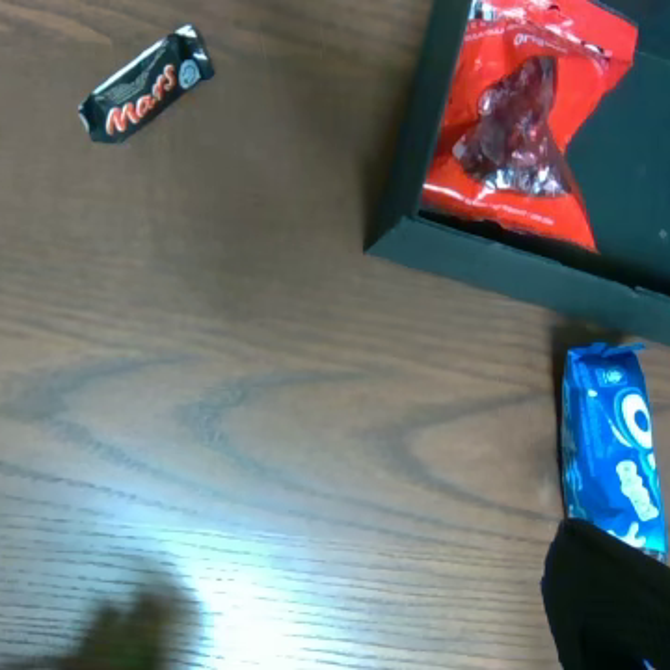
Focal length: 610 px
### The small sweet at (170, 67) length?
8.2 cm

